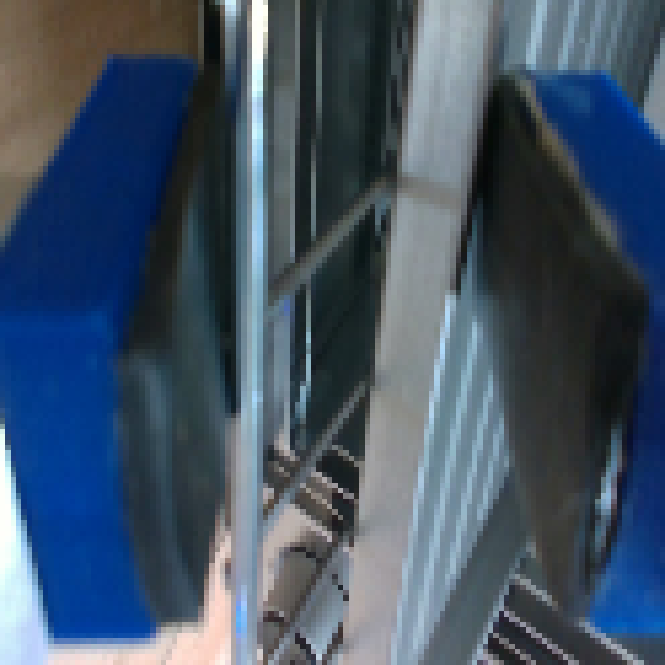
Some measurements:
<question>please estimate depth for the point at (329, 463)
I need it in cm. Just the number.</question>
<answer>23.8</answer>
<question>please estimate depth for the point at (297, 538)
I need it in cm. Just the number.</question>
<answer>25.4</answer>
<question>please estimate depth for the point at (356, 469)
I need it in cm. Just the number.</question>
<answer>23.8</answer>
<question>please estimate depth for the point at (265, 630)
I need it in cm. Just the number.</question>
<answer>24.9</answer>
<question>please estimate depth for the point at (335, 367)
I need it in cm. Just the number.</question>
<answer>26.8</answer>
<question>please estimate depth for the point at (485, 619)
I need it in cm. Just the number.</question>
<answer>20.2</answer>
